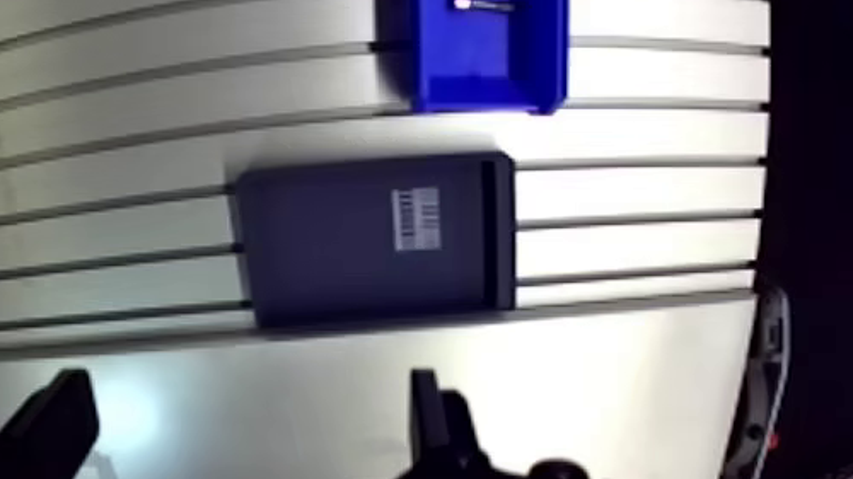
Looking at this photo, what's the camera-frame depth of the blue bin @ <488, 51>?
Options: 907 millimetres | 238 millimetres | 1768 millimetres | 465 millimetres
465 millimetres
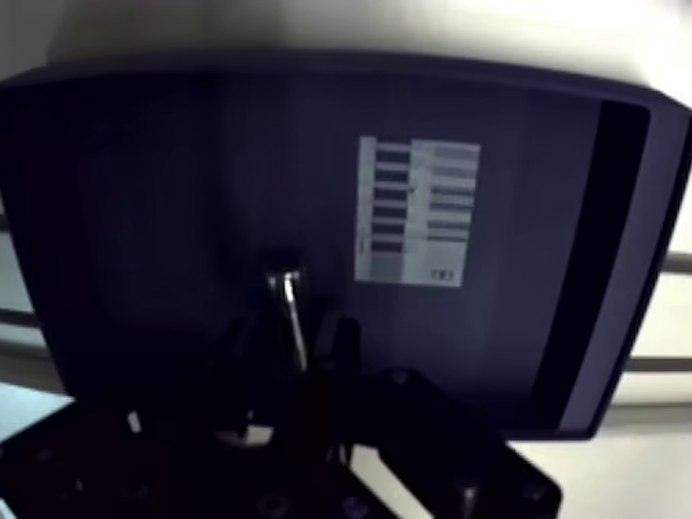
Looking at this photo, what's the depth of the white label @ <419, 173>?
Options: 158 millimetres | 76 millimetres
158 millimetres
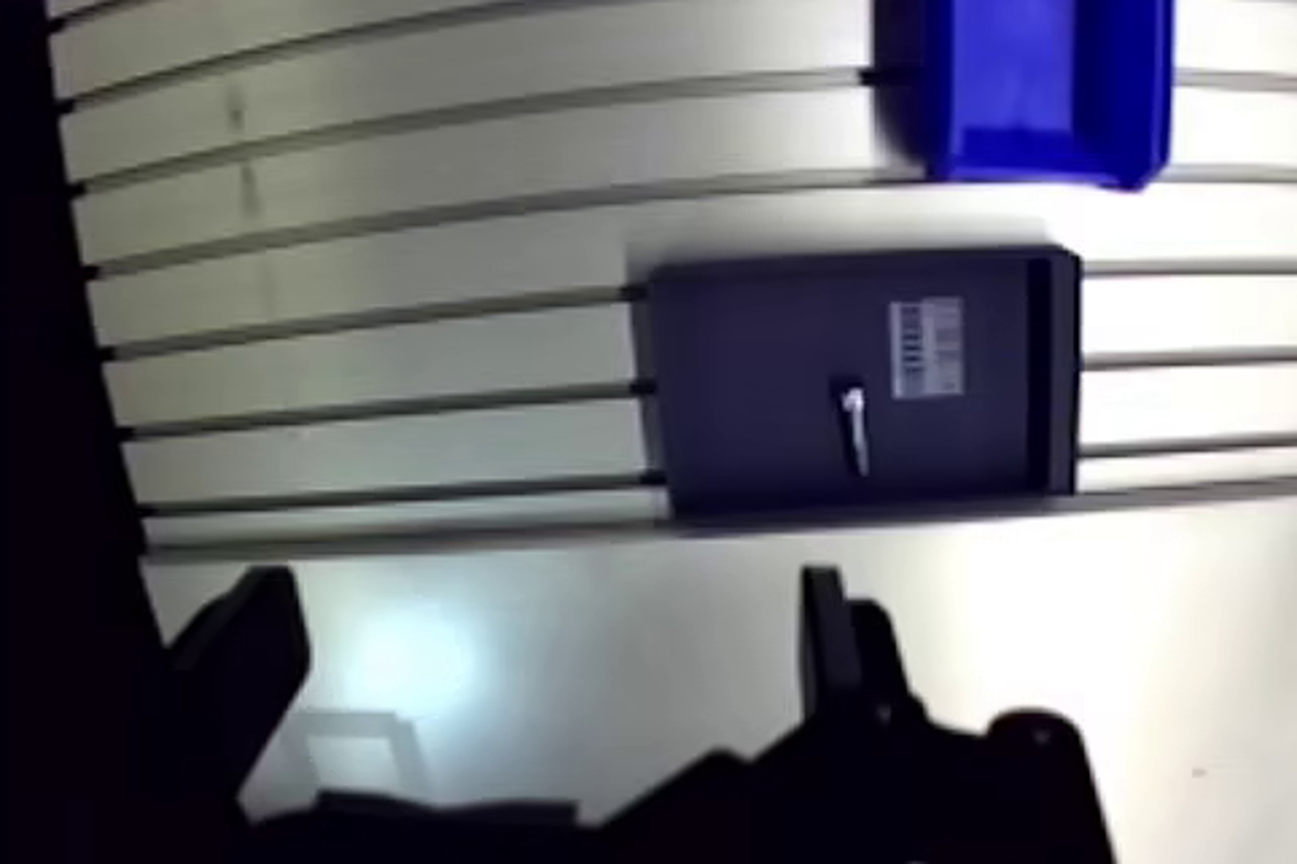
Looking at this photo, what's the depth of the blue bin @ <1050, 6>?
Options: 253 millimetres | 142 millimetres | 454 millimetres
454 millimetres
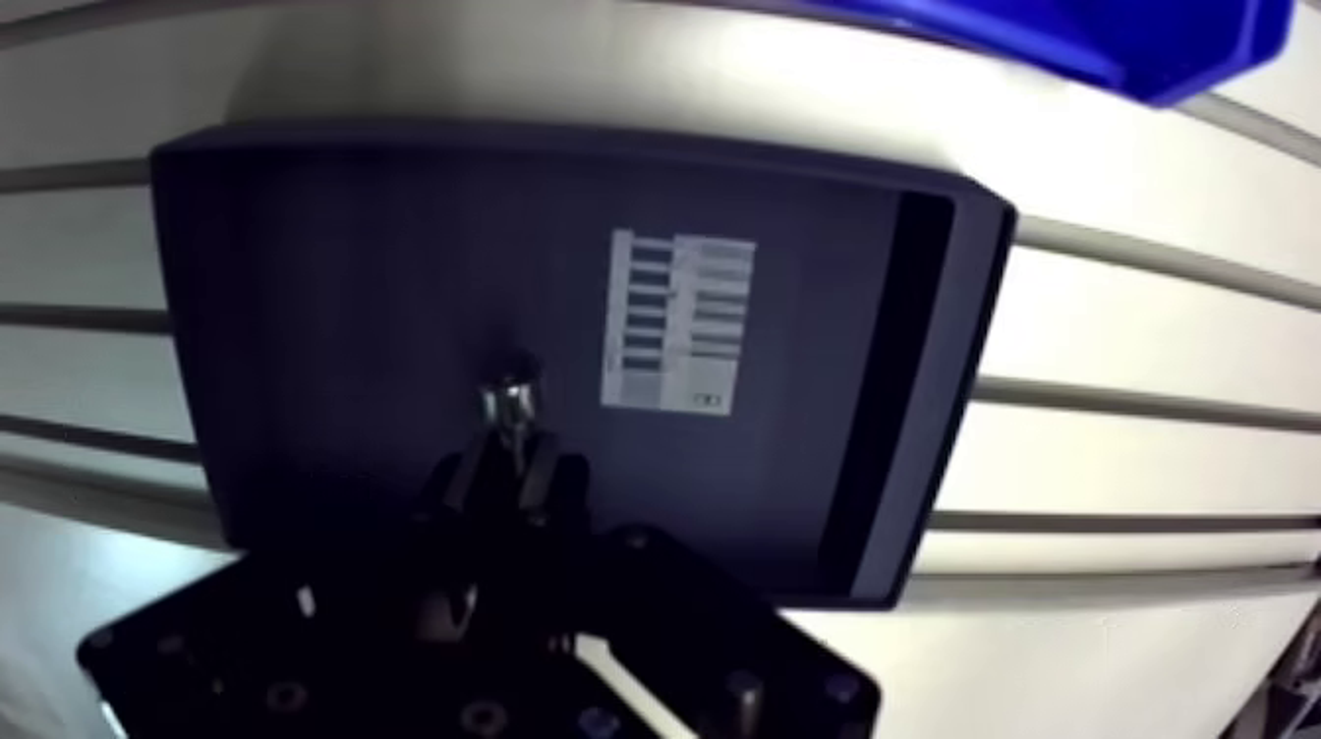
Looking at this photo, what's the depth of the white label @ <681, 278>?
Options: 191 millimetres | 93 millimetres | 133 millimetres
191 millimetres
